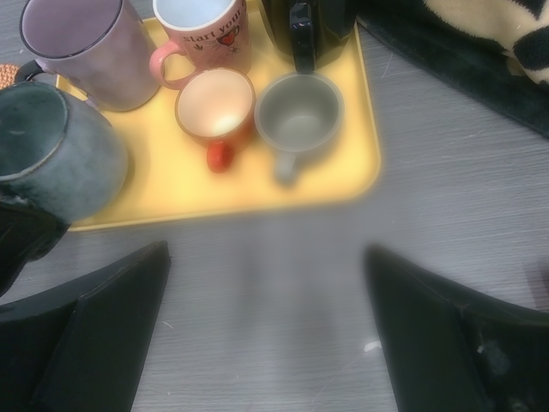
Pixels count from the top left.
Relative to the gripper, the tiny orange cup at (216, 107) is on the left.
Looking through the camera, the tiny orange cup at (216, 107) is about 294 mm away.
